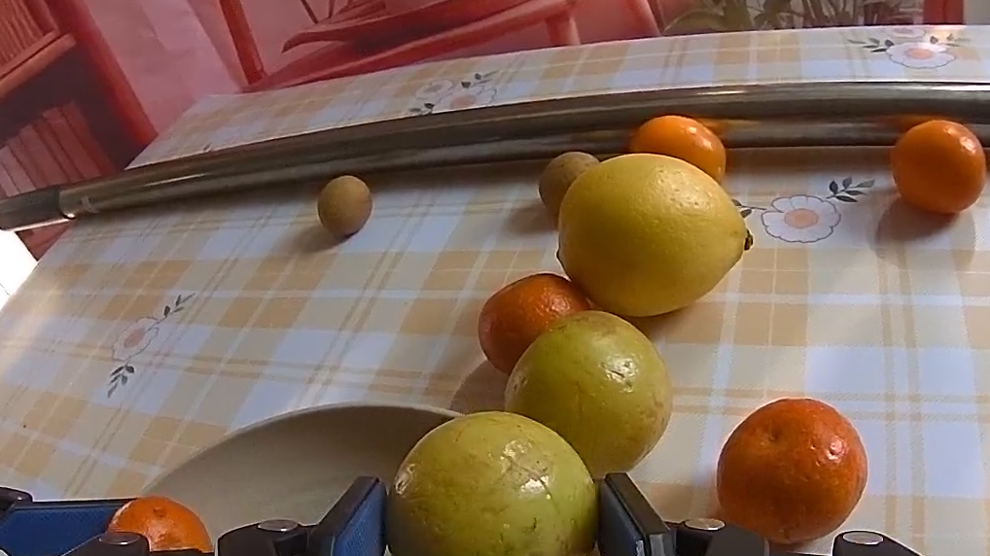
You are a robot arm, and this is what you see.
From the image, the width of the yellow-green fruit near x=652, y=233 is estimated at 56 millimetres.
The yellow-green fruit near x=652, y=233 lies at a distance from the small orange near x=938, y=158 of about 120 millimetres.
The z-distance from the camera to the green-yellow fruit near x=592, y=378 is 191 millimetres.
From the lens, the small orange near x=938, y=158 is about 227 millimetres away.
